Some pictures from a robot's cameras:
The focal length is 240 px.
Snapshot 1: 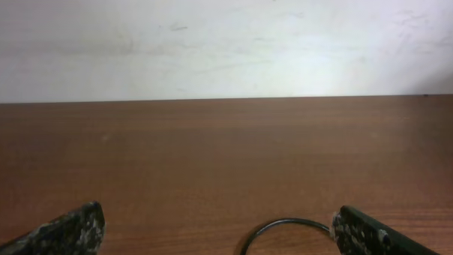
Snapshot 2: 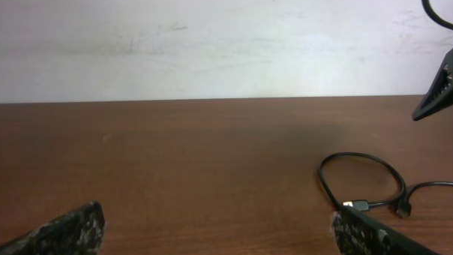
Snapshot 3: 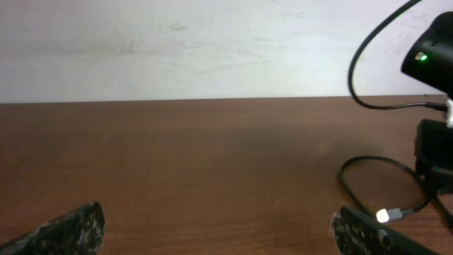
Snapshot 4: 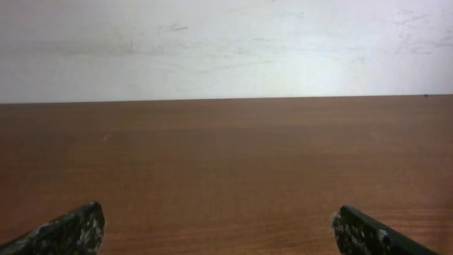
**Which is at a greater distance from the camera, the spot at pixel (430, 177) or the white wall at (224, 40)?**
the white wall at (224, 40)

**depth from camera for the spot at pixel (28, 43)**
0.530 m

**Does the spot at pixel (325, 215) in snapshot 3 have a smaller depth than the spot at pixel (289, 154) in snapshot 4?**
yep

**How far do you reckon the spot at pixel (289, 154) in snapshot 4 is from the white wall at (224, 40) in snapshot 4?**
0.306 m

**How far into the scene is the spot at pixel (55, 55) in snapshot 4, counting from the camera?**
0.545 m

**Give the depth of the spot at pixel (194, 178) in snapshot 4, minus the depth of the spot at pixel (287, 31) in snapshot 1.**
-0.198 m

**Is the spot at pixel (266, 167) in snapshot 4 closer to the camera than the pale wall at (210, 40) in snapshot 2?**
yep

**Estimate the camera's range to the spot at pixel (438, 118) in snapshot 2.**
0.549 m

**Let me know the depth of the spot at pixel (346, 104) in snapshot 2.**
0.611 m

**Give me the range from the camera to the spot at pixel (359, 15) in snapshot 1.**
0.559 m

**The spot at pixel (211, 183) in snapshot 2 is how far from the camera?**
0.354 m

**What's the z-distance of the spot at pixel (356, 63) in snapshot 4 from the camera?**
0.612 m

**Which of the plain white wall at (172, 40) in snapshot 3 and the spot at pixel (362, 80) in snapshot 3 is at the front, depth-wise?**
the plain white wall at (172, 40) in snapshot 3

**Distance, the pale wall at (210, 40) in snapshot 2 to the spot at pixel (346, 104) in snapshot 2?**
0.368 m

